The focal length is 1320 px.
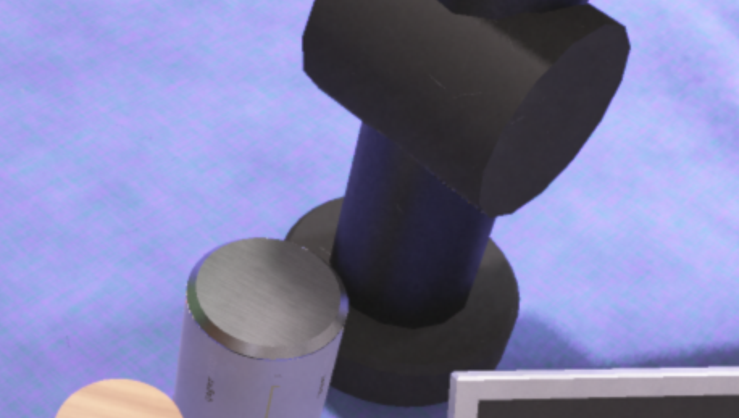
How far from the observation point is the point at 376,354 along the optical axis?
679 mm

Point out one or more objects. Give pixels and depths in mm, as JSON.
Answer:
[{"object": "can", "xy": [257, 359], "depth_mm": 572}]

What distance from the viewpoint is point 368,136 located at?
0.636m

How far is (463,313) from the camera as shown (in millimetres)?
710

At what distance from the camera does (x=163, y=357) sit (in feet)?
2.283

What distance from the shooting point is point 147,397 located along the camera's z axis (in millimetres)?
307

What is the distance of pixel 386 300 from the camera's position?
0.682 metres
